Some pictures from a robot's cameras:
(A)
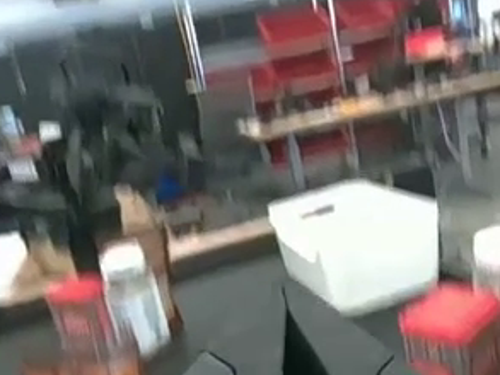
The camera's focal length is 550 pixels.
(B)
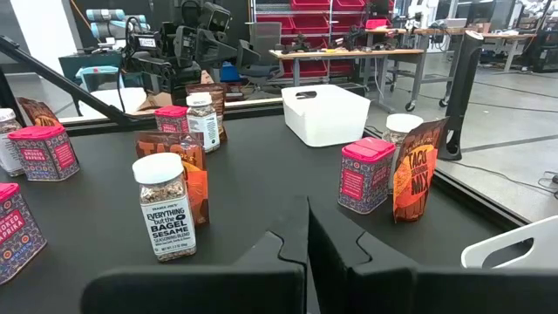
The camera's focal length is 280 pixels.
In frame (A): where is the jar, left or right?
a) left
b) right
a
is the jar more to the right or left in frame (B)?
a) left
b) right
a
